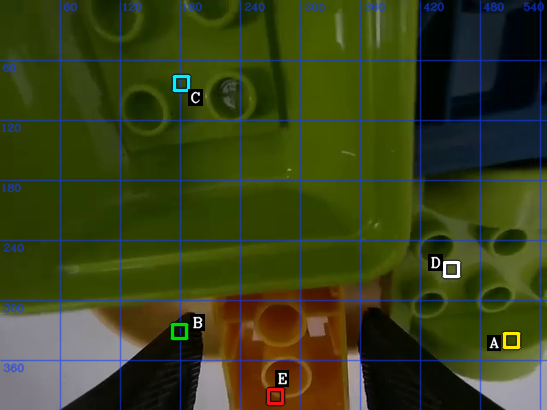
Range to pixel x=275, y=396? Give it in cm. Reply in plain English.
8.2 cm, roughly.
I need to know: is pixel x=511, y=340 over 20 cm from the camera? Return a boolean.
False
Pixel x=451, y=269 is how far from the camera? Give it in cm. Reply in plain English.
That's 7.4 cm.
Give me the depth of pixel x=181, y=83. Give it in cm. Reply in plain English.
The camera is 6.2 cm from pixel x=181, y=83.
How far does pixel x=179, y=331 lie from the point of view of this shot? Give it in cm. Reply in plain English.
The depth is 7.8 cm.
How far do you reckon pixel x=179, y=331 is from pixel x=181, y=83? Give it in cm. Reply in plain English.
Straight line: 5.5 cm.
